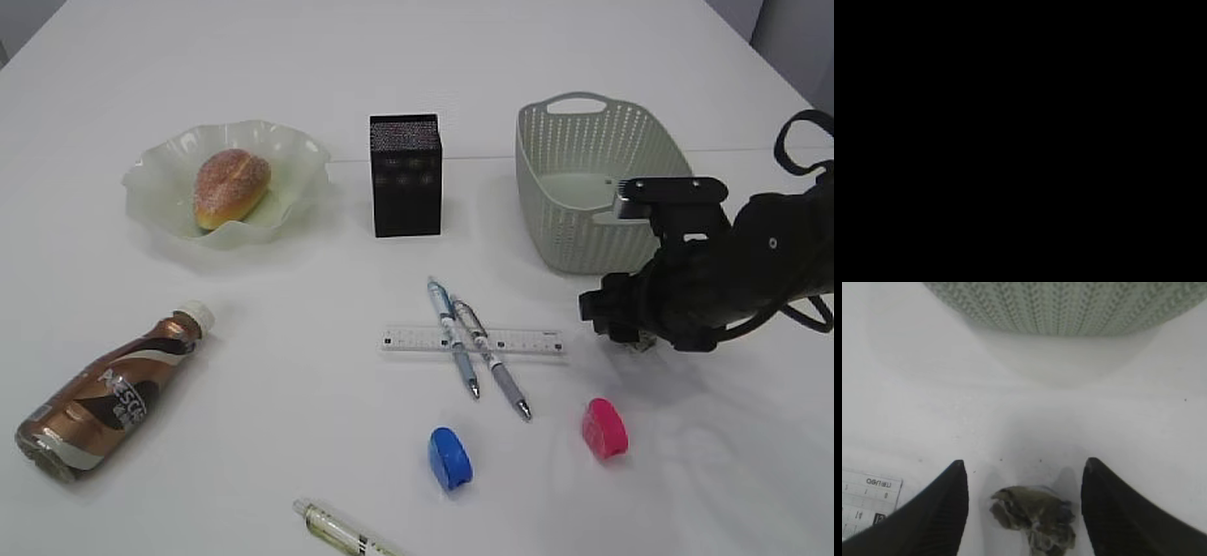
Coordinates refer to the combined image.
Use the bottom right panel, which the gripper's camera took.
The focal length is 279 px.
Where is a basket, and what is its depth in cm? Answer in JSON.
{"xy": [1064, 307], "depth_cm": 10.7}
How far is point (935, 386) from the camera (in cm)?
15.3
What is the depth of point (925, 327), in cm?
16.2
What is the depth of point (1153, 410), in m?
0.140
